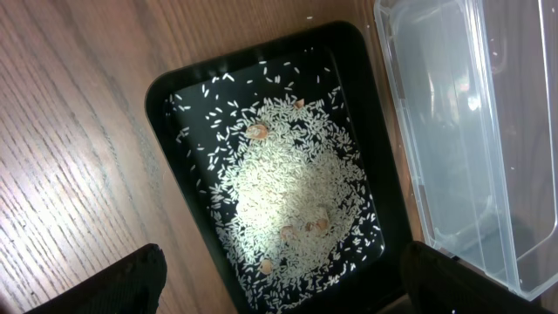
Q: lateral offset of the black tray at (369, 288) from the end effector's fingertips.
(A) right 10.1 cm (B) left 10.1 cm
(A)
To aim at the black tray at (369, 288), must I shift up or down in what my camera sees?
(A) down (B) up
(A)
